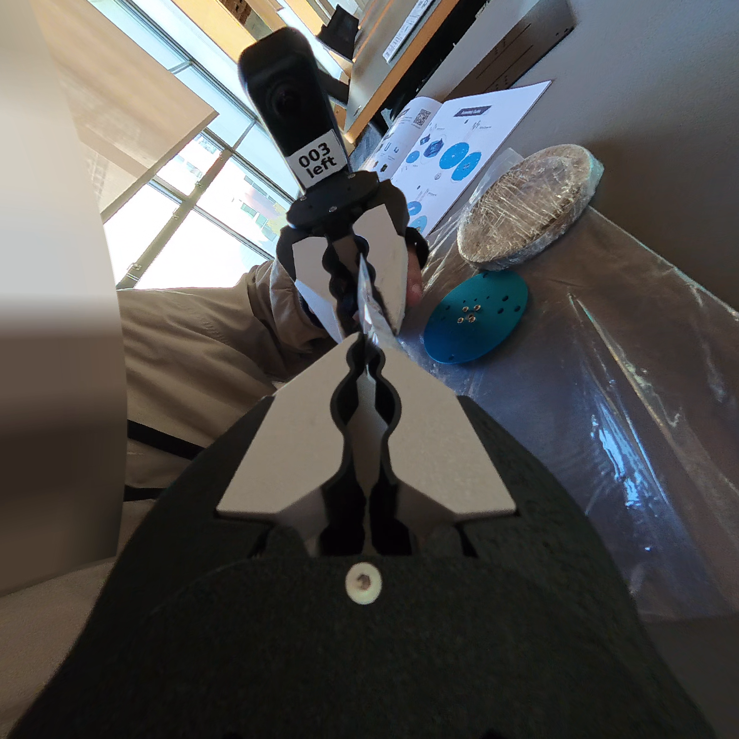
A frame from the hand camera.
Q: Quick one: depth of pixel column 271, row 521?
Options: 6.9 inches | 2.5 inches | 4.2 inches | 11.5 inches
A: 2.5 inches
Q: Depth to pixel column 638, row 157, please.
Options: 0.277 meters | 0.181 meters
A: 0.181 meters
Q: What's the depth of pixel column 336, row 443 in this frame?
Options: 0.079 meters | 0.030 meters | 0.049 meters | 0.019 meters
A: 0.079 meters
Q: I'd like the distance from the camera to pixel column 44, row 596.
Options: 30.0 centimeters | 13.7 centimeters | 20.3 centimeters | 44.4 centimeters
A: 20.3 centimeters
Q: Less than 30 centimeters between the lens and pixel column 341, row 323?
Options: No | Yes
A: Yes
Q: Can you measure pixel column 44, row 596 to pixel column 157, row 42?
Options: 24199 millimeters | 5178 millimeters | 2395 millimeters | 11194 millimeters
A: 5178 millimeters
